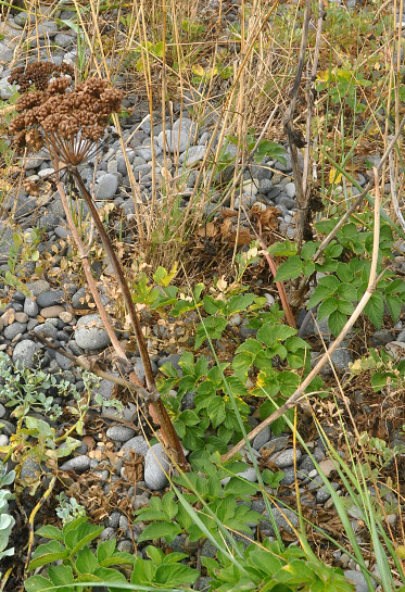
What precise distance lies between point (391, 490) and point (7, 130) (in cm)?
172

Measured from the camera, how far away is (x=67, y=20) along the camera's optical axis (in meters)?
3.52

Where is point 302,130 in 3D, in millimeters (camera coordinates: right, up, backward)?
(345, 569, -2913)

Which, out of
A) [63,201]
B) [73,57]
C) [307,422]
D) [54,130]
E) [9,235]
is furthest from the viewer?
[73,57]

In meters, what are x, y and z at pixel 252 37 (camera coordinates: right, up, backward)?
(0.13, 0.68, -2.23)

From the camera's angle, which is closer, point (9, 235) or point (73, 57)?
point (9, 235)

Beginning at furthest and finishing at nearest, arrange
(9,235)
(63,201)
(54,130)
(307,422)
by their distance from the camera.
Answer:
(9,235), (307,422), (63,201), (54,130)

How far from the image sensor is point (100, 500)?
203cm

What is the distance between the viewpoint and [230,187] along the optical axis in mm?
2594

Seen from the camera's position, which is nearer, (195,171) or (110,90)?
(110,90)

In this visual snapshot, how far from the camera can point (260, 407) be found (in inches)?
84.9

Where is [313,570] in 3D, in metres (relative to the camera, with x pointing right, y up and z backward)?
(0.20, -0.51, -1.51)

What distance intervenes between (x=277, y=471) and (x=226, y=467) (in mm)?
193

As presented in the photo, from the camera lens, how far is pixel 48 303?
248cm

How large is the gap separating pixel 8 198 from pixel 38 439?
1.00 m

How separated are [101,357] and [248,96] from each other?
41.2 inches

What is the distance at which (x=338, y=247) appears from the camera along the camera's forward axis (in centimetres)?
220

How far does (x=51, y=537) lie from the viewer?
172 cm

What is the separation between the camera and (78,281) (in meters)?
2.55

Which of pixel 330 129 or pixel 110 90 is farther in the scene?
pixel 330 129

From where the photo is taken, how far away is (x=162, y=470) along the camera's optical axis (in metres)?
2.04

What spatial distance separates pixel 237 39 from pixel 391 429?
1671 mm

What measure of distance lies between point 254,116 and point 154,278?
860mm
